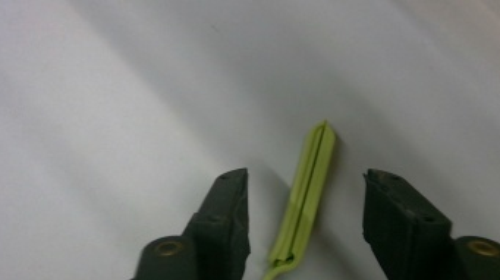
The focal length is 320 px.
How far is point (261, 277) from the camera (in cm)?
12.2
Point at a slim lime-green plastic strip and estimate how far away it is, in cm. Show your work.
Location: (307, 197)
Edge pixels: (281, 272), (328, 123)
Span in the image = sqrt((328 - 281)^2 + (272 - 123)^2) = 156 px
Real span ≈ 5.7 cm
Distance from the camera = focal length * real span / span in the image = 320 * 5.7 / 156 = 11.7 cm
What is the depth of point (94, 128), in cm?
12.7
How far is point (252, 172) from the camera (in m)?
0.127
